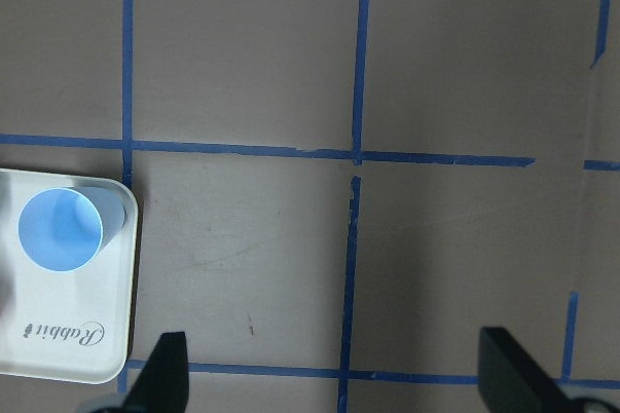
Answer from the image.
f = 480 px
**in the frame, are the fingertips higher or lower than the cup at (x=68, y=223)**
lower

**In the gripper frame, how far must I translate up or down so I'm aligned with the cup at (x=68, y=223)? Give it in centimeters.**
3.6 down

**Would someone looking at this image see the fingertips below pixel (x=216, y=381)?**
no

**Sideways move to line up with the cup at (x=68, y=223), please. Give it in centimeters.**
24.5 to the left

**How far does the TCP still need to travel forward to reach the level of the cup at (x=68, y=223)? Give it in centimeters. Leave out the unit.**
32.2

